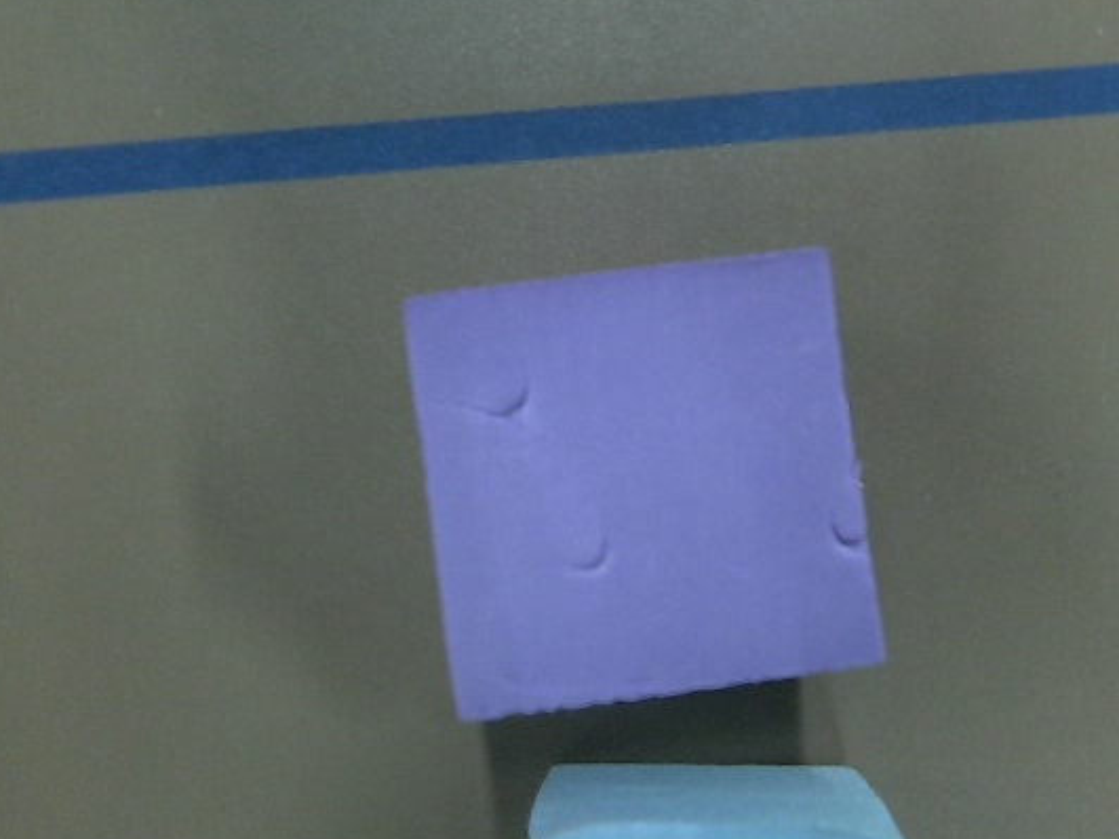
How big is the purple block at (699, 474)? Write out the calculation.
Actual size ≈ 6.0 cm
Opposite edges: (431, 510), (853, 454)
Apparent size = sqrt((853 - 431)^2 + (510 - 454)^2) = 426 px
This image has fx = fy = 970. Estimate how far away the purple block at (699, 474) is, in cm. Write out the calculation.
Distance = focal length * actual size / apparent size = 970 * 6.0 / 426 = 13.7 cm
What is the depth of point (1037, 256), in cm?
20.1
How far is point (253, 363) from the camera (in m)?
0.196
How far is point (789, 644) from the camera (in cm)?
13.7
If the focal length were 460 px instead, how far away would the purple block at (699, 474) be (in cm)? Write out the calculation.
Distance = focal length * actual size / apparent size = 460 * 6.0 / 426 = 6.5 cm
